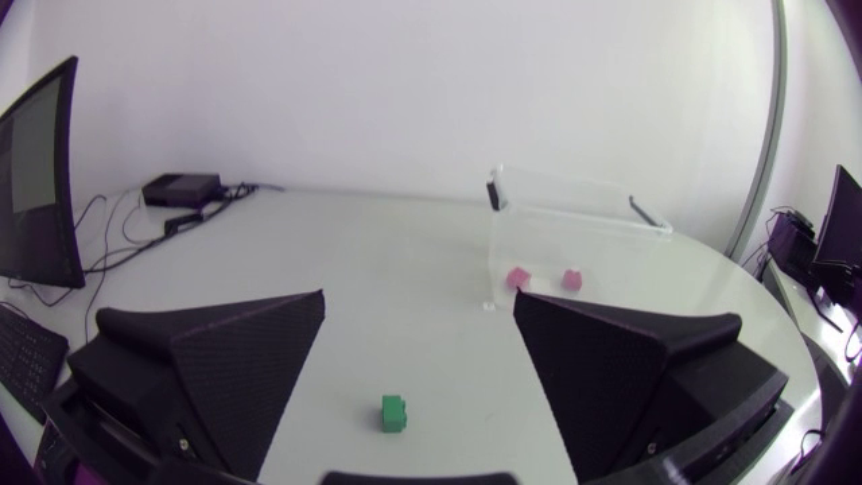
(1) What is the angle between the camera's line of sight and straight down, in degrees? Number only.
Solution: 58
